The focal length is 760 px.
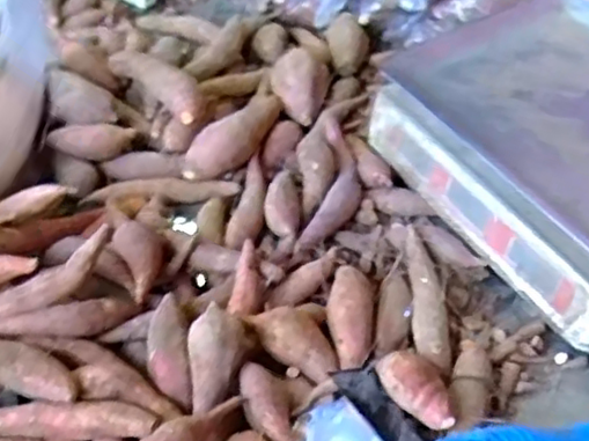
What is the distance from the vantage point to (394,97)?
0.745 metres

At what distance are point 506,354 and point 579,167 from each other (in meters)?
0.172

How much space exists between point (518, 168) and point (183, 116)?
33.2 cm

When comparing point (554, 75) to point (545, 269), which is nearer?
point (545, 269)

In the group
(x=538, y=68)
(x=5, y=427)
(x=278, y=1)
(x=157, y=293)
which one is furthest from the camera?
(x=278, y=1)

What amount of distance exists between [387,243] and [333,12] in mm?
357

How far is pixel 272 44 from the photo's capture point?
910mm

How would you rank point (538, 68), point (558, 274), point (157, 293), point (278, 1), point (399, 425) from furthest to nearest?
point (278, 1), point (538, 68), point (157, 293), point (558, 274), point (399, 425)

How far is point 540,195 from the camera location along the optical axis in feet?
2.026

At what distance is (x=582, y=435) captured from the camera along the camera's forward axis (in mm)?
345

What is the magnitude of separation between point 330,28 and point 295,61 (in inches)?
5.41

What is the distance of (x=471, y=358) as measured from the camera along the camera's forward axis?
23.48 inches

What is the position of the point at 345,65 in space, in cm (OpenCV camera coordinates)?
(5.9, -17.9, 88.8)

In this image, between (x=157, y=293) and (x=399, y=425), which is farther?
(x=157, y=293)

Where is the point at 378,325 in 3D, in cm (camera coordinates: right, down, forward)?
(7.0, 8.8, 62.6)

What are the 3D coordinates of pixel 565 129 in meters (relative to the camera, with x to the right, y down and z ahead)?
(0.243, -0.082, 0.685)

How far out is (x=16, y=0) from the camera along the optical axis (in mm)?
671

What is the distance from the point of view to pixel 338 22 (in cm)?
90.9

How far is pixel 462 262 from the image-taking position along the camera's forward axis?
26.60 inches

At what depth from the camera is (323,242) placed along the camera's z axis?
2.281 feet

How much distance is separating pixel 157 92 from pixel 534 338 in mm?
447

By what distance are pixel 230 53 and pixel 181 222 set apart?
0.748ft

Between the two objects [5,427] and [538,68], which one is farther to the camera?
[538,68]
